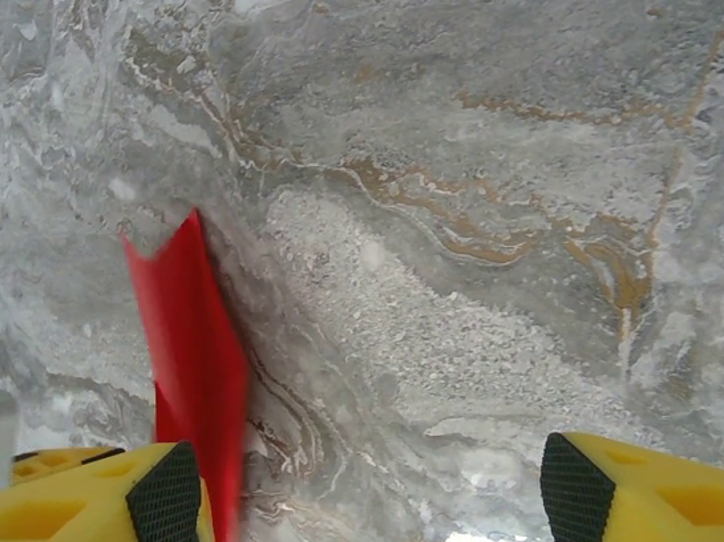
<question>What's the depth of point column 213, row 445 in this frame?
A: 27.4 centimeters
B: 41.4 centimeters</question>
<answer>A</answer>
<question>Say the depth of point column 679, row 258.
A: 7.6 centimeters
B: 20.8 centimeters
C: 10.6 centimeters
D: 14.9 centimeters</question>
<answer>D</answer>
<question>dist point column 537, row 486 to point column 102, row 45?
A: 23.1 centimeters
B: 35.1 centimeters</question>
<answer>B</answer>
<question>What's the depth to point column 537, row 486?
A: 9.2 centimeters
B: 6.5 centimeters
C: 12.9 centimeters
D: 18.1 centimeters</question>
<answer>D</answer>
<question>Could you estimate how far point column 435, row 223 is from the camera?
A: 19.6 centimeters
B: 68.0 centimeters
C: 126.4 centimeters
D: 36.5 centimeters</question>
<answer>A</answer>
